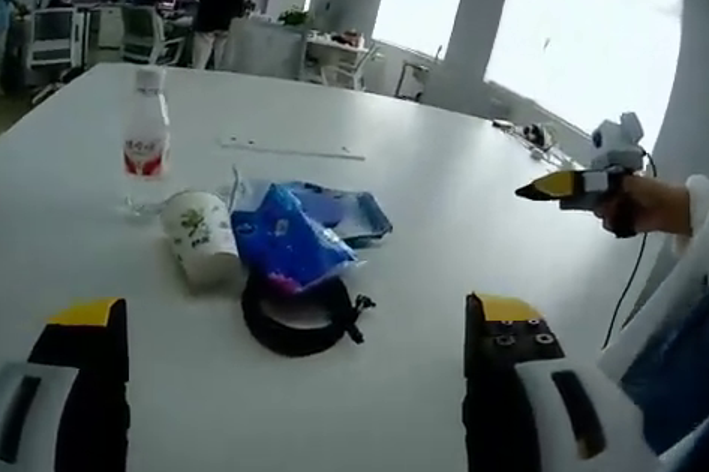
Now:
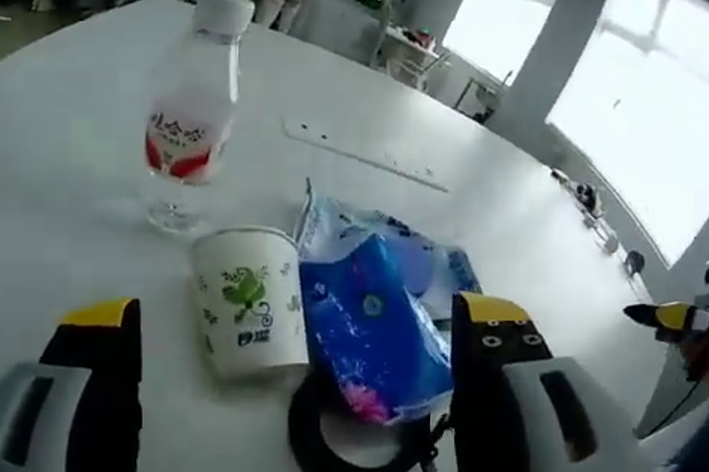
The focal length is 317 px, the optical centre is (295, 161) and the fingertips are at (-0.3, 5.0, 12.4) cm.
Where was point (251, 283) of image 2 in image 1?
[195, 216]
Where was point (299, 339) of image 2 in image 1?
[229, 242]
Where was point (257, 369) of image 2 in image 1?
[206, 260]
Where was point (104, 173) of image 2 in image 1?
[98, 193]
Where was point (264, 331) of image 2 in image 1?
[206, 237]
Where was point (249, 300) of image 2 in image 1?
[196, 223]
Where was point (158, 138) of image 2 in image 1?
[131, 154]
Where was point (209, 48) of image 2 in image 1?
[146, 98]
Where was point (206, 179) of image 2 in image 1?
[163, 174]
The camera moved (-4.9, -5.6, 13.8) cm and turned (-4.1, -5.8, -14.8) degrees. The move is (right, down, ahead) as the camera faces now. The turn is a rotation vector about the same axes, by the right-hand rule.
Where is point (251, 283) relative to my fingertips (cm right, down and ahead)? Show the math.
In image 1: (195, 216)
Lens distortion: small
Corrected for the turn = (195, 216) rotated by (4.1, 5.8, 14.8) degrees = (222, 170)
Shift in y = 170 - 283 = -113 px
Pixels from centre = 170 - 161 = 9 px
Depth = (focal length * move down - pixels from centre * move ahead) / shift = (317 * (-5.6) - 9 * 13.8) / (-113) = (-1775.2 - 124.2) / (-113) = -1899.4 / (-113) = 16.8 cm
Right of the camera: about -2.5 cm
Down from the camera: about 6.9 cm
From the fingertips = (right, down, depth) - fingertips = (-2.5, 6.9, 16.8) - (-0.3, 5.0, 12.4) = (-2.2, 1.9, 4.4) cm
Is that point where the fingertips would close? no
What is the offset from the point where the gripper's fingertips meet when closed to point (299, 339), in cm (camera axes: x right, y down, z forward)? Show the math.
In image 1: (229, 242)
Lens distortion: too large to triangulate
Depth: about 15.1 cm
Right of the camera: about 0.2 cm
Down from the camera: about 9.6 cm
From the fingertips = (right, down, depth) - fingertips = (0.2, 9.6, 15.1) - (-0.3, 5.0, 12.4) = (0.5, 4.6, 2.7) cm
Is that point where the fingertips would close? no
